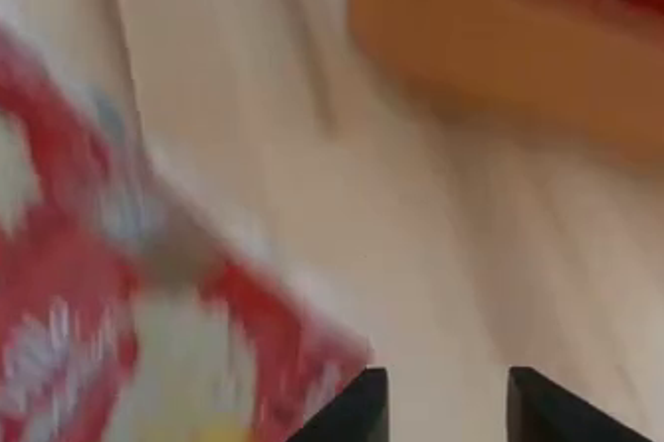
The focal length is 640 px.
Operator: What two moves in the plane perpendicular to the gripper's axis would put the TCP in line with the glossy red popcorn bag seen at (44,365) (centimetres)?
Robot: 11.6 centimetres left / 3.5 centimetres down
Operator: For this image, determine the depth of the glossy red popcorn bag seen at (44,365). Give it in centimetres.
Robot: 19.0 centimetres
